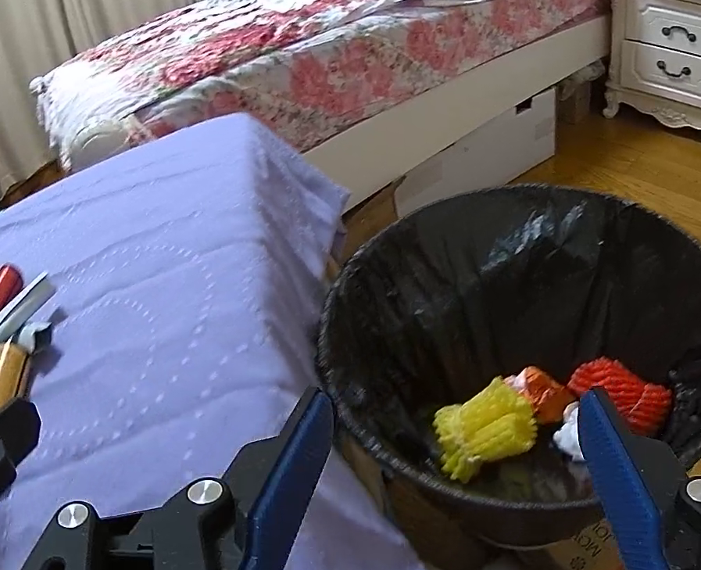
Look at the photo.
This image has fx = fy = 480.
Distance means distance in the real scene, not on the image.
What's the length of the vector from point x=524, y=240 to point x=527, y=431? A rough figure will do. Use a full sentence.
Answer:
The segment joining point x=524, y=240 and point x=527, y=431 has a length of 155 millimetres.
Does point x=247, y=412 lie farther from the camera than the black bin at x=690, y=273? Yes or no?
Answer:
no
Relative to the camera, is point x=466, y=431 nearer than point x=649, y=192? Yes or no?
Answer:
yes
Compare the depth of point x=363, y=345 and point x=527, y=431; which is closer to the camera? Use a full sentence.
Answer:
Between point x=363, y=345 and point x=527, y=431, the one that comes first in depth is point x=527, y=431.
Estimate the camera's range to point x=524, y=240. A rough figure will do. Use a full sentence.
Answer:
The estimated depth of point x=524, y=240 from the camera is 366 millimetres.
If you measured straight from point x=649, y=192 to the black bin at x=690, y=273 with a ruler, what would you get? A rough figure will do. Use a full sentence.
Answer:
The distance of point x=649, y=192 from the black bin at x=690, y=273 is about 1150 millimetres.
